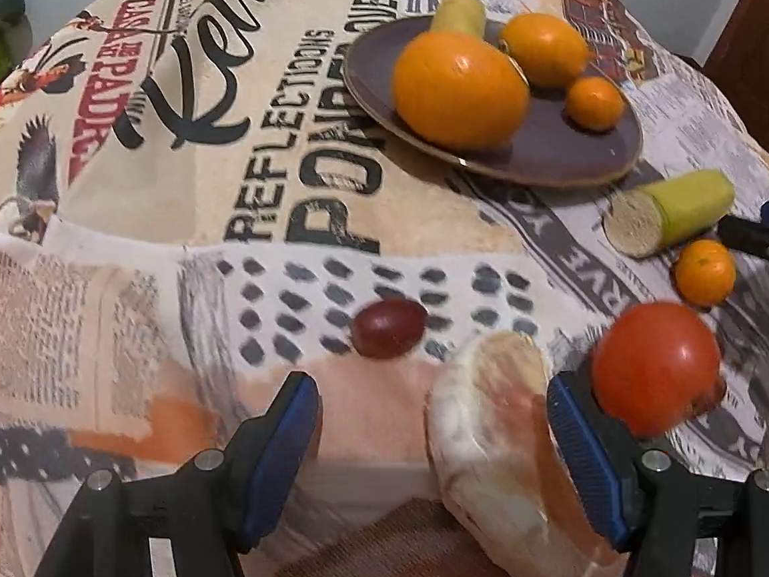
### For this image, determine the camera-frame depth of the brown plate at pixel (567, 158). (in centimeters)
22.2 centimeters

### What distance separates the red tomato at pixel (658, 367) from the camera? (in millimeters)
115 millimeters

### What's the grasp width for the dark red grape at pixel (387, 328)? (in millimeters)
29 millimeters

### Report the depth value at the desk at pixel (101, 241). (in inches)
5.6 inches

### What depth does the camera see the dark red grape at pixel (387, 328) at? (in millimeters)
141 millimeters

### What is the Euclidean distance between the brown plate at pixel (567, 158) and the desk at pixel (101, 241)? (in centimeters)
24.9 centimeters

